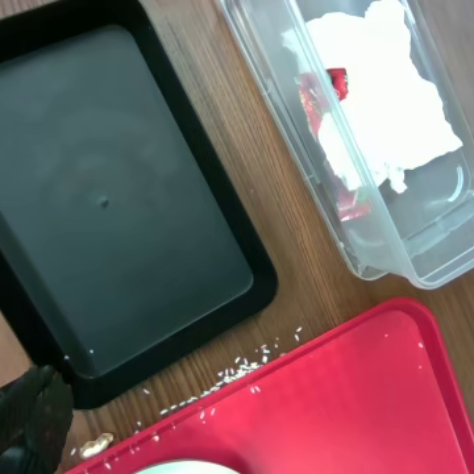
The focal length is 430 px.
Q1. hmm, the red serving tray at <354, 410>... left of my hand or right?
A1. Easy: right.

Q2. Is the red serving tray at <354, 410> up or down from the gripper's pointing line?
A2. It's down in the gripper's frame.

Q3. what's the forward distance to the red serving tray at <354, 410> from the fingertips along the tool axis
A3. Looks like 23.0 cm.

